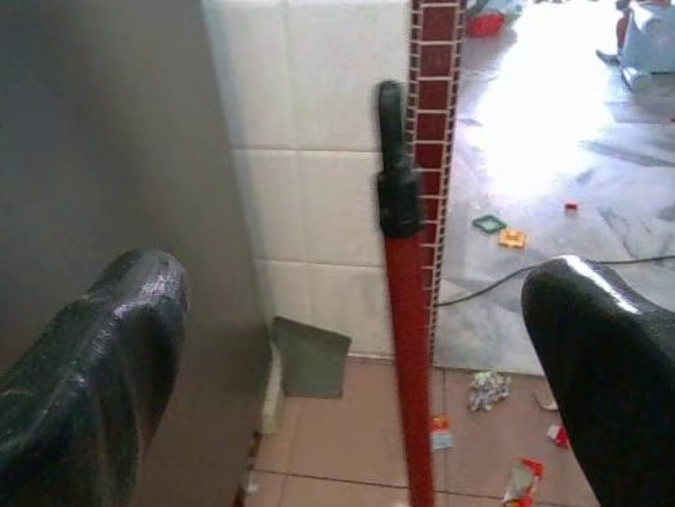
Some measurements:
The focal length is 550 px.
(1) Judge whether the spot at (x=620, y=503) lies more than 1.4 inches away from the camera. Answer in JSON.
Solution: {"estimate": true}
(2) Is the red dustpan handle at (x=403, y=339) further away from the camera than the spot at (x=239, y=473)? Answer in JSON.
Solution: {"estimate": false}
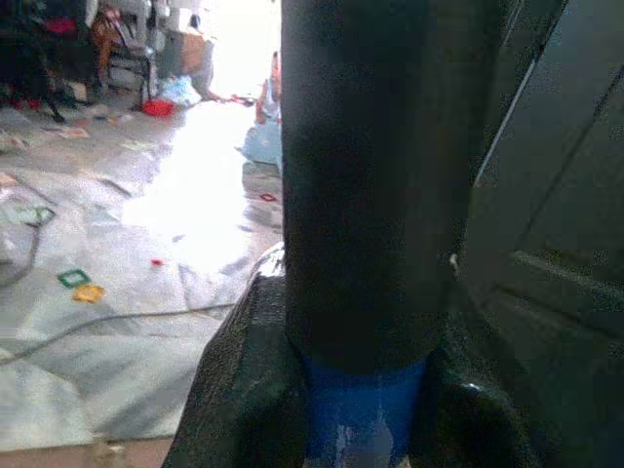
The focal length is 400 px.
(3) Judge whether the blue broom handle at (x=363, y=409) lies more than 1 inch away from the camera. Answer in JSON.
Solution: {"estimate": true}
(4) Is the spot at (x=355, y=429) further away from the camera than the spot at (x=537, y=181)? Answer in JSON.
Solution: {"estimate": false}
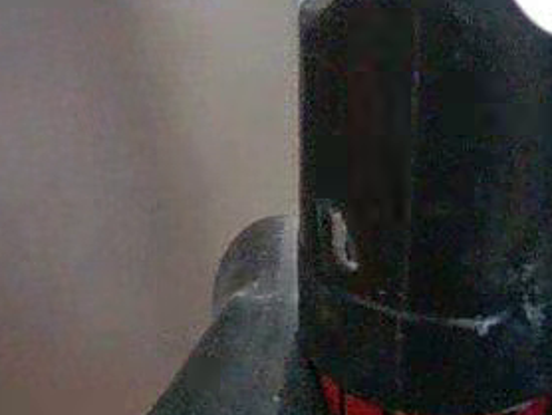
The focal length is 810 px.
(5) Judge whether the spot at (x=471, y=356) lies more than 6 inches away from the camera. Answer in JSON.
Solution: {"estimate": false}
